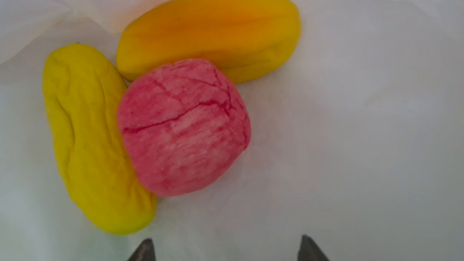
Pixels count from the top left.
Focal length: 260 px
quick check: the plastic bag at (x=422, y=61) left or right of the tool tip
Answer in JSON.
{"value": "right"}
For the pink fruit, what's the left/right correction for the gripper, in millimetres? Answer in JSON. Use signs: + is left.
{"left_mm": 19}
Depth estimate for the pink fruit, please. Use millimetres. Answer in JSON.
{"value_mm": 128}
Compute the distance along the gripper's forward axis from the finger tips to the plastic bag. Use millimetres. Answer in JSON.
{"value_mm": 103}
